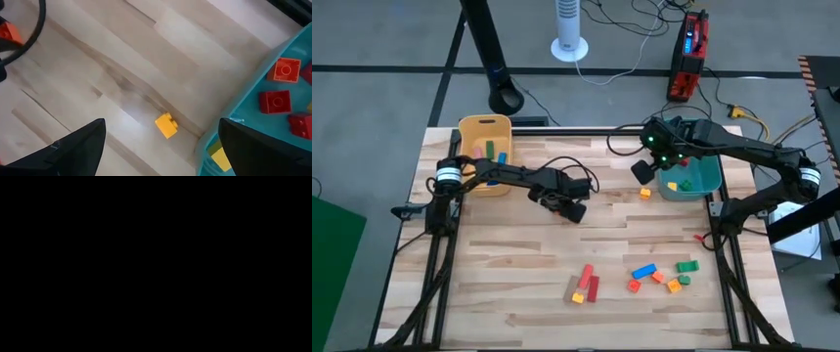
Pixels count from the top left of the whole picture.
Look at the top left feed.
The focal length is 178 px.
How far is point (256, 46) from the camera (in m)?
0.27
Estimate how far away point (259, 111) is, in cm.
27.0
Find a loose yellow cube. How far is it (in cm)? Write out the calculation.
Position in the image: (166, 125)
Opposite edges: (160, 116), (174, 134)
Apparent size = sqrt((174 - 160)**2 + (134 - 116)**2) = 23 px
Real size ~ 3.3 cm
Distance from the camera = focal length * real size / apparent size = 178 * 3.3 / 23 = 25.5 cm
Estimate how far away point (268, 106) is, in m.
0.25
